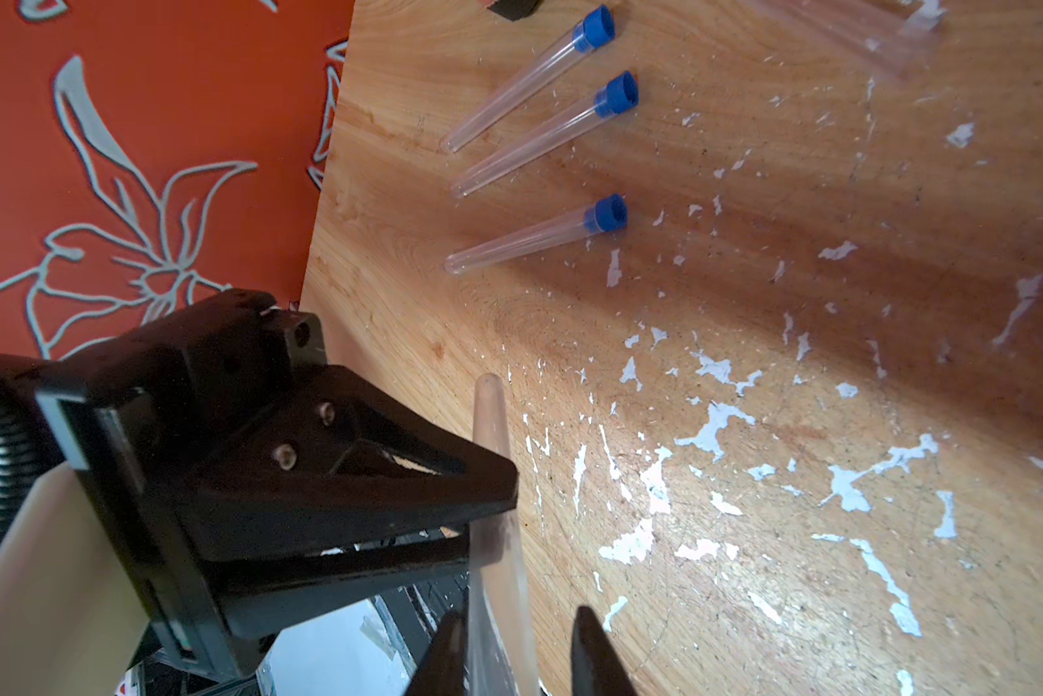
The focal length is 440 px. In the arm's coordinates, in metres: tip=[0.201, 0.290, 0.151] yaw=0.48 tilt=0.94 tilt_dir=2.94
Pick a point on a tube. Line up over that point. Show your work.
Tube: at (605, 216)
Where the gripper would land: (751, 527)
Gap right in the picture ≈ -0.063 m
Gap up in the picture ≈ 0.142 m
Picture right, in the arm's axes = (cos(yaw), sin(yaw)) = (cos(0.48), sin(0.48)) = (0.887, 0.462)
Picture up, in the arm's axes = (-sin(yaw), cos(yaw)) = (-0.462, 0.887)
Move = gap right × picture right + gap up × picture up = -0.063 × (0.887, 0.462) + 0.142 × (-0.462, 0.887) = (-0.121, 0.097) m
Target = tip + move = (0.201, 0.290) + (-0.121, 0.097) = (0.080, 0.387) m
Distance to move = √((-0.121)² + 0.097²) = 0.155 m
Lined up to begin with (within 0.02 m)? 0.155 ≥ 0.02, so no
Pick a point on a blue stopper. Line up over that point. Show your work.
Blue stopper: at (618, 96)
Where the gripper would land: (751, 527)
Gap right in the picture ≈ -0.054 m
Gap up in the picture ≈ 0.198 m
Picture right, in the arm's axes = (cos(yaw), sin(yaw)) = (cos(0.48), sin(0.48)) = (0.887, 0.462)
Picture up, in the arm's axes = (-sin(yaw), cos(yaw)) = (-0.462, 0.887)
Move = gap right × picture right + gap up × picture up = -0.054 × (0.887, 0.462) + 0.198 × (-0.462, 0.887) = (-0.139, 0.151) m
Target = tip + move = (0.201, 0.290) + (-0.139, 0.151) = (0.062, 0.441) m
Distance to move = √((-0.139)² + 0.151²) = 0.205 m
Lined up to begin with (within 0.02 m)? 0.205 ≥ 0.02, so no
